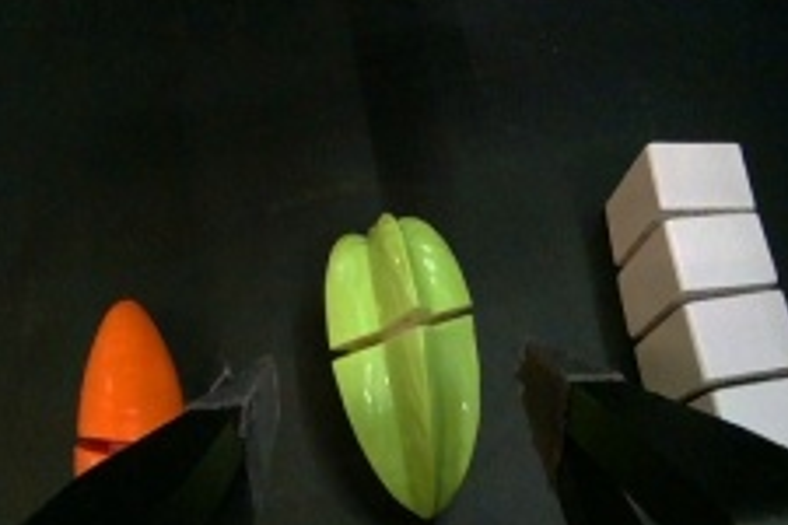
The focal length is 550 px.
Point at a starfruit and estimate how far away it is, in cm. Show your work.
Location: (411, 362)
Opposite edges: (335, 375), (478, 359)
Size in the image = √((478 - 335)² + (375 - 359)²) = 144 px
Real size ≈ 4.6 cm
Distance = focal length × real size / size in the image = 550 × 4.6 / 144 = 17.6 cm
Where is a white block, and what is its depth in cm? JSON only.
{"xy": [705, 285], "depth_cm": 18.1}
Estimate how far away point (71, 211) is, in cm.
21.7
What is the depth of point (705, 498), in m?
0.077
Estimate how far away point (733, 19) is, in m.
0.267
